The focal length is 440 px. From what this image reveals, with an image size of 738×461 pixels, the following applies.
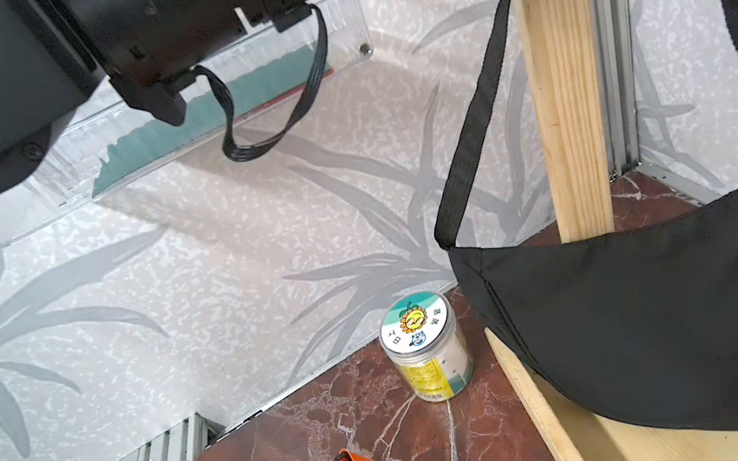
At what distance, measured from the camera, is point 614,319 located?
34.0 centimetres

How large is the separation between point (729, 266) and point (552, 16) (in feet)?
0.65

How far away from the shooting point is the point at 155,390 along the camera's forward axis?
0.62 meters

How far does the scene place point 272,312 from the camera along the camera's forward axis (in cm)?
61.4

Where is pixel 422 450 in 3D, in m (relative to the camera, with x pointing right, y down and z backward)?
(0.057, 0.214, -0.448)

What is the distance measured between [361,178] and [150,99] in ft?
1.26

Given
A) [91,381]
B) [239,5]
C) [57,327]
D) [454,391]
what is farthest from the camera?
[91,381]

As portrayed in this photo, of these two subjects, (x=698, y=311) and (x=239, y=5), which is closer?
(x=239, y=5)

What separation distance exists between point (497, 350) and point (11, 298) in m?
0.53

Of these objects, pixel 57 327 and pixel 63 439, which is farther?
pixel 63 439

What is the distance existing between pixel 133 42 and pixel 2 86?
0.135ft

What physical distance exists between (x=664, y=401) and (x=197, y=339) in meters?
0.54

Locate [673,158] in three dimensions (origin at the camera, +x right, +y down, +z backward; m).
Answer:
(0.416, -0.091, -0.562)

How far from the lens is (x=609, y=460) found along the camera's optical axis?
35.3 cm

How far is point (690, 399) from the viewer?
1.024ft

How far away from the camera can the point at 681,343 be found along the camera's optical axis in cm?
30.7

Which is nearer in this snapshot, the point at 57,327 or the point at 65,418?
the point at 57,327

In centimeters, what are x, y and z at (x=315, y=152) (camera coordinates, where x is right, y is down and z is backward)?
(-5.9, -8.5, -53.5)

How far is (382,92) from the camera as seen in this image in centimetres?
52.4

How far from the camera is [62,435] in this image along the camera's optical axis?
0.61m

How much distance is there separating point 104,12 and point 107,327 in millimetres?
492

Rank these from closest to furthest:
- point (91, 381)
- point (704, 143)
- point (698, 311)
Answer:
point (698, 311) → point (704, 143) → point (91, 381)

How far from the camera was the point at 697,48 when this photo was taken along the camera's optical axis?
45.7 centimetres
